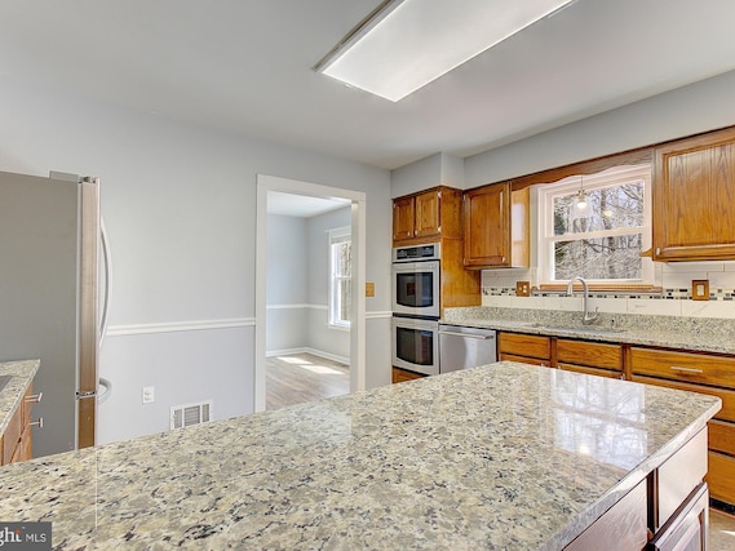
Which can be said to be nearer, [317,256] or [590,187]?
[590,187]

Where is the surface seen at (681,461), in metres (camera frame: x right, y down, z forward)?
(0.75, 0.44, 0.92)

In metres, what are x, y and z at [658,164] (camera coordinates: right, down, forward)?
(1.86, -0.71, 2.46)

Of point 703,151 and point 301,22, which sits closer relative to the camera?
point 301,22

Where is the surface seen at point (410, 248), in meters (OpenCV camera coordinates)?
(0.42, -0.27, 3.84)

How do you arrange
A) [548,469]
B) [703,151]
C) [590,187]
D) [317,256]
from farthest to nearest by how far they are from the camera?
1. [317,256]
2. [590,187]
3. [703,151]
4. [548,469]

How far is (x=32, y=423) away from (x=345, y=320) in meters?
4.86

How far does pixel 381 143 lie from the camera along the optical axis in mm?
3334

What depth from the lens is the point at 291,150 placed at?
3.43m

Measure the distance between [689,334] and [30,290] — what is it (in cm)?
352

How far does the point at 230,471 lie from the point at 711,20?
2.53m

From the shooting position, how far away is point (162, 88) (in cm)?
243

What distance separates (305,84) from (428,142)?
4.24 feet

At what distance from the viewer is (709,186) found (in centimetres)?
223

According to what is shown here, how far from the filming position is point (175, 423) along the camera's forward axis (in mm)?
2838

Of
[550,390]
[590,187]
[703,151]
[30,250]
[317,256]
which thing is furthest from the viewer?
[317,256]

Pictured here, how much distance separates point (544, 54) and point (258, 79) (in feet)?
5.15

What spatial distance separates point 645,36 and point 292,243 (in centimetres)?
589

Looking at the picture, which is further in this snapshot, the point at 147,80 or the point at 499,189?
the point at 499,189

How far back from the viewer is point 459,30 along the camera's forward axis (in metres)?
1.73

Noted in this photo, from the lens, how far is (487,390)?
3.88 feet

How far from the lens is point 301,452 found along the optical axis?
0.75m

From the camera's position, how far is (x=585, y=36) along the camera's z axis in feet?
6.05
